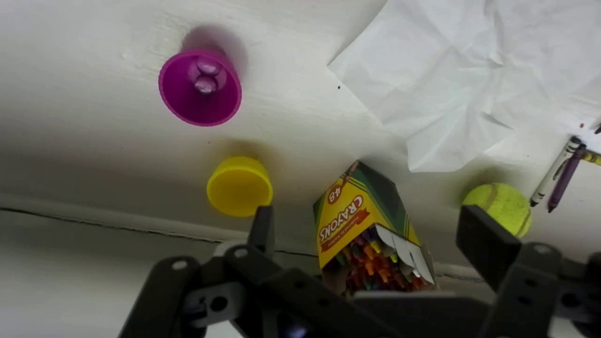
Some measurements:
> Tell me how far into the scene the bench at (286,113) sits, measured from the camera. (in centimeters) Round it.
30
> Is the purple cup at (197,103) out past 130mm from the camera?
Yes
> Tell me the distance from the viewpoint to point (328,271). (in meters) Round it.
0.30
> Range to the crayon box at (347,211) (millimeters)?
304
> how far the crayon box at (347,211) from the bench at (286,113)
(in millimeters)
101
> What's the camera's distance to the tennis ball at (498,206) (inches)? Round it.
13
